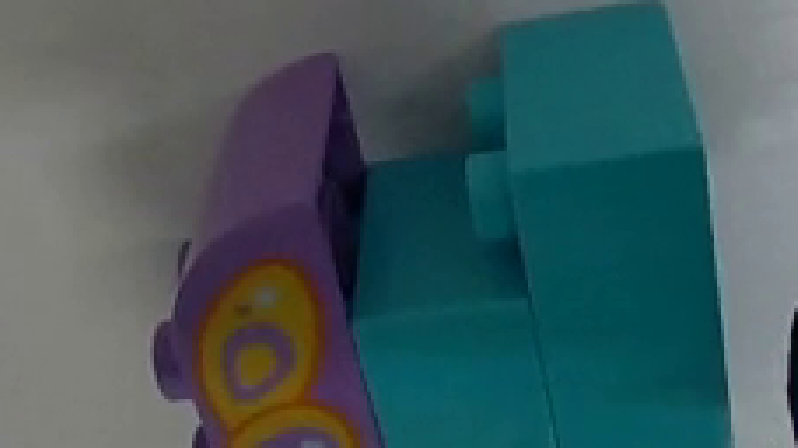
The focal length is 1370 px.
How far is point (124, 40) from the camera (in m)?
0.160
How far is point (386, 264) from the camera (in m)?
0.146
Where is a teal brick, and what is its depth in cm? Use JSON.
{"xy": [442, 316], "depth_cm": 13.8}
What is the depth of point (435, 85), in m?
0.163
